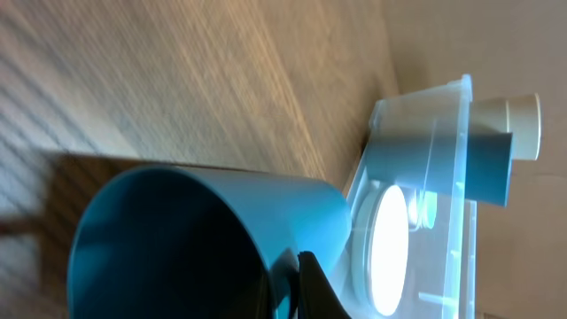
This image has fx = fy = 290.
Q1. Let me know the depth of the point at (23, 68).
A1. 11.8 cm.

Q2. Estimate how far from the lens the point at (518, 284) is.
A2. The depth is 84.4 cm.

Q3. Check whether the distance from the camera to the point at (544, 52) exceeds 100 cm.
A3. No.

Q4. Say the depth of the point at (129, 13).
A4. Close to 15.4 cm.

Q5. The point at (314, 122) closer than 10 cm to the lens?
A5. No.

Q6. How far from the camera would you say the point at (185, 56) is?
A6. Maybe 18.3 cm.

Q7. how far away is the point at (479, 245) from the camera in this shot
A7. Roughly 81.3 cm from the viewpoint.

Q8. How far is the point at (185, 56) away from the point at (544, 52)?
A8. roughly 57.8 cm

